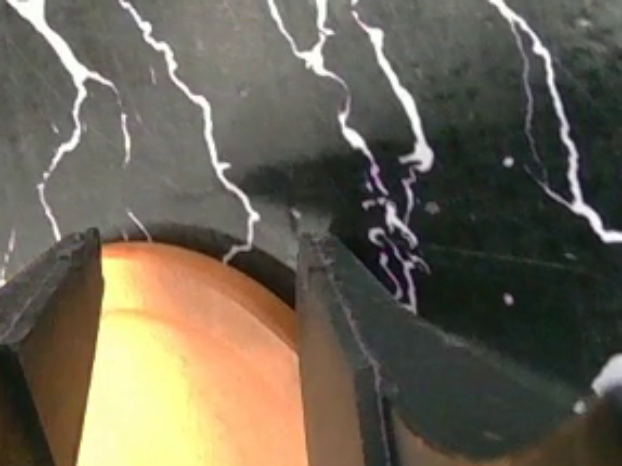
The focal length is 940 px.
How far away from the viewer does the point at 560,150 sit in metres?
0.13

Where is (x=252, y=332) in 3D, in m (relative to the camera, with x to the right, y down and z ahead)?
(-0.010, 0.016, 0.159)

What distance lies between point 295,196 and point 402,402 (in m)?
0.07

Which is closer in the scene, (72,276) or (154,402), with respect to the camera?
(72,276)

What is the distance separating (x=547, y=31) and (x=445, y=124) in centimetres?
2.0

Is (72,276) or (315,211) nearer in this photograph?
(72,276)

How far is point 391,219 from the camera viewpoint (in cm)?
14.7

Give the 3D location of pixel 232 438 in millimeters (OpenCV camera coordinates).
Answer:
(-14, 36, 169)

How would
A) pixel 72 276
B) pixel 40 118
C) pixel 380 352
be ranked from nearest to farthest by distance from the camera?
1. pixel 380 352
2. pixel 72 276
3. pixel 40 118

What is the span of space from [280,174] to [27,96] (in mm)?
56

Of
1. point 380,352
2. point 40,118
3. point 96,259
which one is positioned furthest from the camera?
point 40,118

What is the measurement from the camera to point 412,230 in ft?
0.48

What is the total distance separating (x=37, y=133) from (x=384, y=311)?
3.71 inches

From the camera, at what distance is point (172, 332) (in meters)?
0.17

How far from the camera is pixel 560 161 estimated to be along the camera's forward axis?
0.13m

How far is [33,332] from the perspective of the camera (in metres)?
0.10

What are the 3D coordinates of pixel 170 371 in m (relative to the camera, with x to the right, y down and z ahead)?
(-0.026, 0.025, 0.170)

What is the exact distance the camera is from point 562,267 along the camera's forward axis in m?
0.14

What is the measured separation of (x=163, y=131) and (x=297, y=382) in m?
0.05

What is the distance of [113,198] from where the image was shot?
0.17 meters

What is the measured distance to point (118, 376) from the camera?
17.7 centimetres

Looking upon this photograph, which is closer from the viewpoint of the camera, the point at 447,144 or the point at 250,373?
the point at 447,144

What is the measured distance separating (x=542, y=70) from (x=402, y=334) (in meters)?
0.05
